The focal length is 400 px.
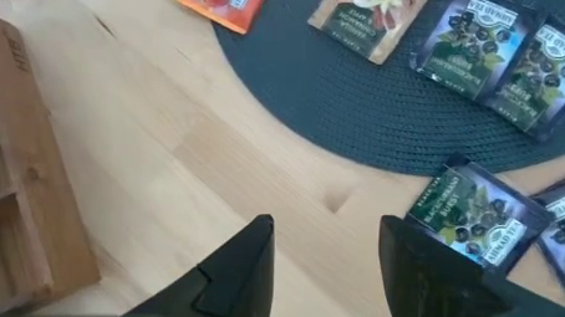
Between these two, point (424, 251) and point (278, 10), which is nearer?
point (424, 251)

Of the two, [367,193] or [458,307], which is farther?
[367,193]

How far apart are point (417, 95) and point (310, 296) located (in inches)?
6.46

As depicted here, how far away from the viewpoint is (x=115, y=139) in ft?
1.111

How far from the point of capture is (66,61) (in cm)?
35.7

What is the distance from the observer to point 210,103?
0.323m

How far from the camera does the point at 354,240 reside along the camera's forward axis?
28.8 cm

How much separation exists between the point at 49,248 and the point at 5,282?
0.232ft

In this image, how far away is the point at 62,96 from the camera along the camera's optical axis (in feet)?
1.163

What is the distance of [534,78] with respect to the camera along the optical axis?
0.269m

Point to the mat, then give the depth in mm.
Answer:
(309, 97), 306 mm

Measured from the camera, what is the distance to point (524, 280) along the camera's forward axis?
0.260 meters

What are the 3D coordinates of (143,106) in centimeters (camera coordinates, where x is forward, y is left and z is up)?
(33.6, 11.3, 4.3)

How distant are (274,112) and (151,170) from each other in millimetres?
110

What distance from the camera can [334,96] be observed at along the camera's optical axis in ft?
0.990

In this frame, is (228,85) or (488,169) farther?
(228,85)

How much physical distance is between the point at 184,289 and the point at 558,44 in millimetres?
304

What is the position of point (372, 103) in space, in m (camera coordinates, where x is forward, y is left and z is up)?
(0.295, -0.066, 0.040)
